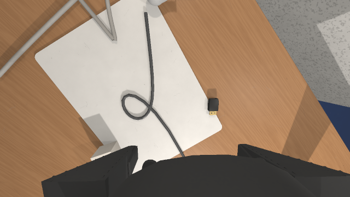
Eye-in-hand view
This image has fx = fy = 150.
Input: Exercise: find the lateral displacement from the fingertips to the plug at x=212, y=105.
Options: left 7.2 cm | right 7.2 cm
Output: right 7.2 cm
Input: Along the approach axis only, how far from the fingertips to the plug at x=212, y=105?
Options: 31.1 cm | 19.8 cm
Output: 19.8 cm
